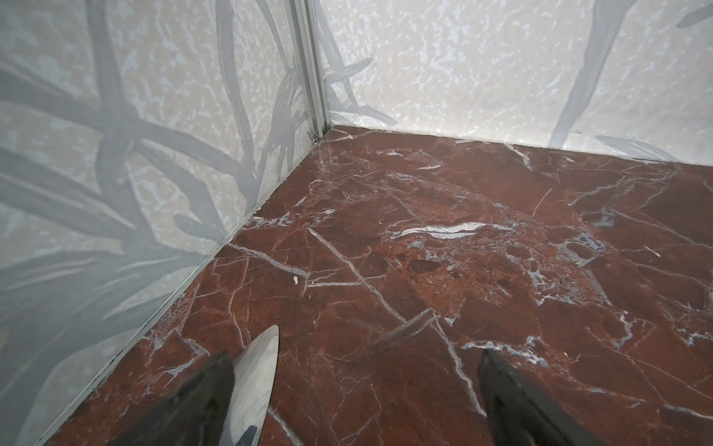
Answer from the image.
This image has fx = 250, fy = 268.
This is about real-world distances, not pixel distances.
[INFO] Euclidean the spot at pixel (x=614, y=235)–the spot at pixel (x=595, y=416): 6.6 in
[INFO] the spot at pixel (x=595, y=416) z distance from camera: 6.0 in
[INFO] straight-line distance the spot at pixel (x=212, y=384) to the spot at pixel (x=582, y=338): 9.3 in
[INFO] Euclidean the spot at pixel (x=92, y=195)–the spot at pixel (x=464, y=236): 13.5 in
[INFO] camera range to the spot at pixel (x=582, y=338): 7.1 in
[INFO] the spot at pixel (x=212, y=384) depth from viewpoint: 3.2 in
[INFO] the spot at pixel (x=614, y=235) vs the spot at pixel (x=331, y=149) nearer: The spot at pixel (x=614, y=235)
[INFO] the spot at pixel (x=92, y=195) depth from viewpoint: 8.5 in
